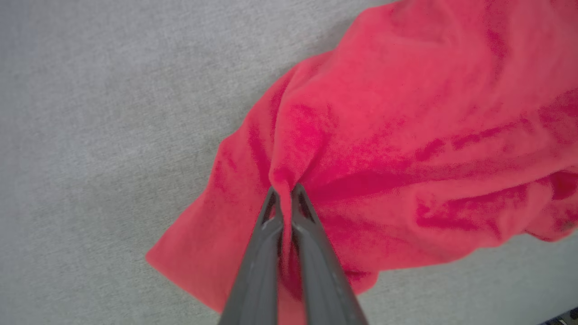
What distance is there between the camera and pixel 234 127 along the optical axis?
6.02 inches

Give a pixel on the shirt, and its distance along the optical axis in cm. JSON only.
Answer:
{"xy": [406, 135], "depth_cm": 13.9}

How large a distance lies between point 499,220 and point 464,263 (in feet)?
0.12

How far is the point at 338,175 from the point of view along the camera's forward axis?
0.447ft

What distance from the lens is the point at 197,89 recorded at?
0.505 ft

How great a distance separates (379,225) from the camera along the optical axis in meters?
0.13

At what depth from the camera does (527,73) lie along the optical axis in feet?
0.46

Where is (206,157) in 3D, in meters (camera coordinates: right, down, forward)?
(-0.056, 0.000, 0.152)

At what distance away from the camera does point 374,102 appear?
0.438 ft

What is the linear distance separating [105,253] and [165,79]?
0.433ft

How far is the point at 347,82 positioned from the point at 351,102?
1.2cm

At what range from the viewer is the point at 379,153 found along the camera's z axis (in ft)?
0.45

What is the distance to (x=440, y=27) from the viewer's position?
0.14 meters

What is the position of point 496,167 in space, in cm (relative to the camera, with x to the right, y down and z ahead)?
(13.5, 0.6, 13.9)

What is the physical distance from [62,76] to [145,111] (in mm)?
72
